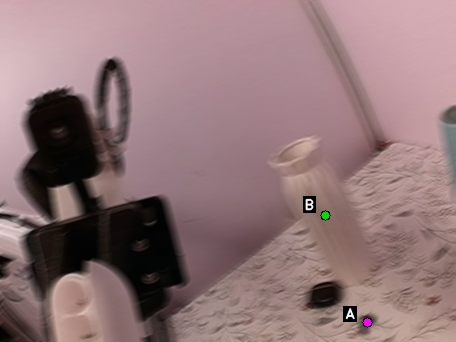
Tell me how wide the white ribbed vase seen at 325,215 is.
The white ribbed vase seen at 325,215: about 8 cm.
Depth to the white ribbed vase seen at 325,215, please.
Maybe 45 cm.
